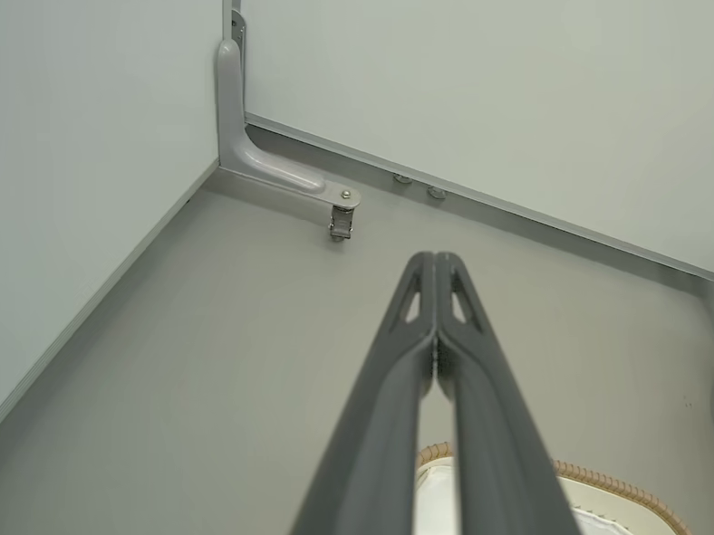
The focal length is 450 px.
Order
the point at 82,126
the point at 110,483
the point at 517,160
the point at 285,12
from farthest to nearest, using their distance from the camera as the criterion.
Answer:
the point at 517,160 > the point at 285,12 > the point at 110,483 > the point at 82,126

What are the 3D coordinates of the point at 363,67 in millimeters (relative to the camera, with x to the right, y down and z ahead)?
(11, -294, 634)

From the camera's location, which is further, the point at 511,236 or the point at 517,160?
the point at 511,236

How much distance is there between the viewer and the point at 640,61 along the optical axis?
0.523 meters

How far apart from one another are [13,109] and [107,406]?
319 millimetres

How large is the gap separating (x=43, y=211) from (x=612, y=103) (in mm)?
667

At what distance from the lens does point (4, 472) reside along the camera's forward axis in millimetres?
452

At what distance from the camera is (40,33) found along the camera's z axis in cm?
30.4

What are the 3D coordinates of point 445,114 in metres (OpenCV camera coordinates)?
(0.135, -0.235, 0.652)

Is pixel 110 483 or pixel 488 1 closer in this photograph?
pixel 110 483

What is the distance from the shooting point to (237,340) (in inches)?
22.76

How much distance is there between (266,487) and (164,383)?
0.164m

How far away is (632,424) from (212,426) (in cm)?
55.5

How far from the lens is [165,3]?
412mm

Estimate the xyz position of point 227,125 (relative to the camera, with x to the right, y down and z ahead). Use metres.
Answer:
(-0.170, -0.191, 0.607)

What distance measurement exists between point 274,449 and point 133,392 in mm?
166

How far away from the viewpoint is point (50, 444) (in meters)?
0.474

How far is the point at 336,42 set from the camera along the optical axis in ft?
2.027

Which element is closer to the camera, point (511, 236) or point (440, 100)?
point (440, 100)

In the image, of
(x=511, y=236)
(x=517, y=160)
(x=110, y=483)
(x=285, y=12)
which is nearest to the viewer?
(x=110, y=483)

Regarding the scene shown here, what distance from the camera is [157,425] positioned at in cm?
50.2

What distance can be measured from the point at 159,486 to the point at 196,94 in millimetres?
420

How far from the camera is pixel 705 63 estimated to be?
19.70 inches
